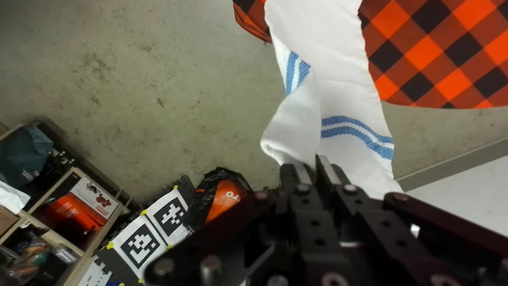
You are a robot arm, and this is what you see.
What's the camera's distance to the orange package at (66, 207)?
1538 mm.
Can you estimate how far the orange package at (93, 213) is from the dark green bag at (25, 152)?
449 mm.
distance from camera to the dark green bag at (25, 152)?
1423 mm.
